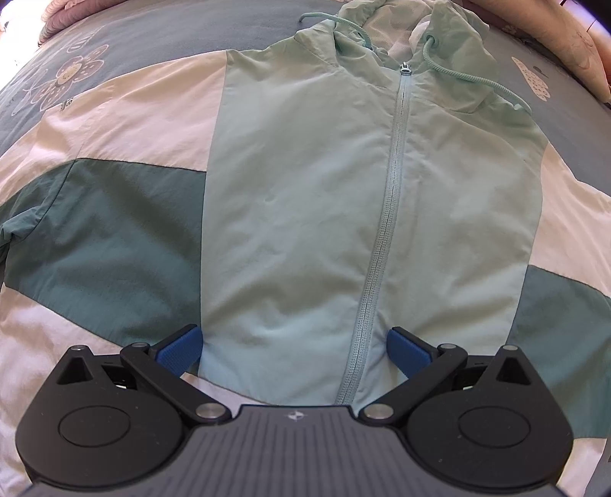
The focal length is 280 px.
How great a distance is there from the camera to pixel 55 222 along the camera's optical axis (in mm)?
156

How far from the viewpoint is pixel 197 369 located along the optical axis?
5.06 inches

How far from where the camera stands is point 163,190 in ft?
0.531

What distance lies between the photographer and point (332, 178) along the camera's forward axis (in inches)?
6.44

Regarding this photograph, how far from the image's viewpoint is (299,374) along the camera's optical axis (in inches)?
5.01

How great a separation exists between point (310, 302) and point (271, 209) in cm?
5.6

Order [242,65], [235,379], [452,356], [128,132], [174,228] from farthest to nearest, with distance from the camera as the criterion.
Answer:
[242,65], [128,132], [174,228], [235,379], [452,356]

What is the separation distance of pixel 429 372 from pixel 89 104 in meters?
0.324

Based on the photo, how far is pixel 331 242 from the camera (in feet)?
0.489

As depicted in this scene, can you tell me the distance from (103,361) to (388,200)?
0.159m

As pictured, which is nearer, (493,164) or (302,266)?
(302,266)

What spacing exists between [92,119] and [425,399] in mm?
291

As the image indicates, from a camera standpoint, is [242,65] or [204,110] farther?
[242,65]

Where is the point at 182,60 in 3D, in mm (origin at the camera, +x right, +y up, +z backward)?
(-111, 199, -210)

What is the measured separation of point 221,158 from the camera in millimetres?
167

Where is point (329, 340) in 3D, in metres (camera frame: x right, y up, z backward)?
(0.016, -0.037, -0.133)

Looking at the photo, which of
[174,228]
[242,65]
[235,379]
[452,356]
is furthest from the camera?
[242,65]

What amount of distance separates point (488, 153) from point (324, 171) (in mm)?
134

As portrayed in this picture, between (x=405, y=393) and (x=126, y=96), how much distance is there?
28.2cm

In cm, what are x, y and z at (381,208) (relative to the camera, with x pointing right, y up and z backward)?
(4.9, 3.1, -15.6)

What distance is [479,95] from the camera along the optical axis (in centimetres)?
17.6

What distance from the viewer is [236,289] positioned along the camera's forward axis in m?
0.141

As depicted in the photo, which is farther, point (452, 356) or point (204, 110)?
point (204, 110)
